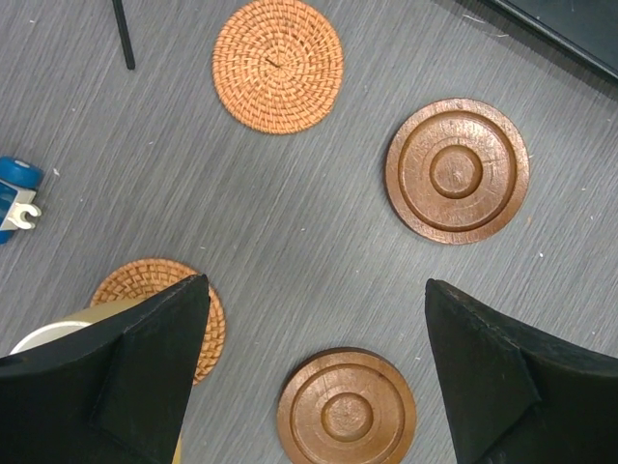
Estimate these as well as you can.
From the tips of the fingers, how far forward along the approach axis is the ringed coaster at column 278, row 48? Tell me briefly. Roughly 22.2 cm ahead of the tips.
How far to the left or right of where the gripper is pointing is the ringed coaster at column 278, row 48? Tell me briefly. Something like 3.0 cm to the left.
